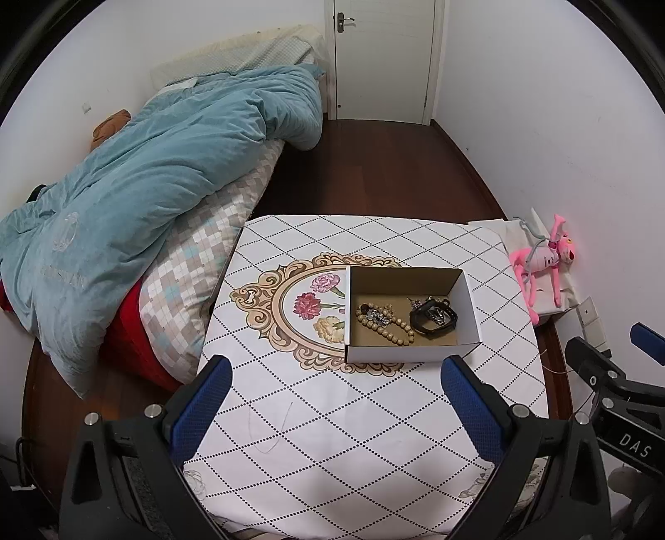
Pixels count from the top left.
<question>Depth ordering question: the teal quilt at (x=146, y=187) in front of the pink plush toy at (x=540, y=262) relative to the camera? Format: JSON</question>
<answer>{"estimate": true}</answer>
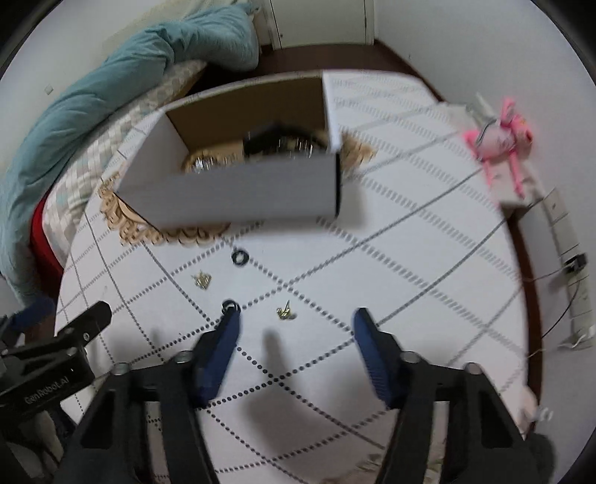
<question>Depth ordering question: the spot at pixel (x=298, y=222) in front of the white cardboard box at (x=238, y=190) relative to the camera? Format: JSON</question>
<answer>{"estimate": false}</answer>
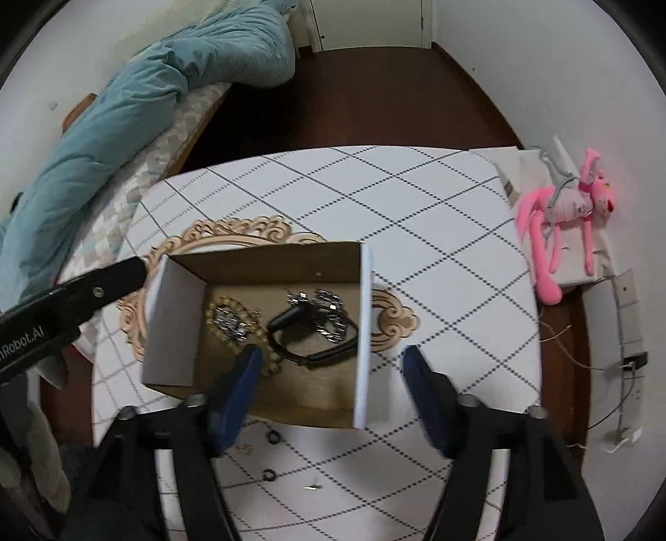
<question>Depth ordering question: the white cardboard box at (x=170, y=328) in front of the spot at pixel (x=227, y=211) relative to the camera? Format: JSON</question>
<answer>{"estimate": true}</answer>
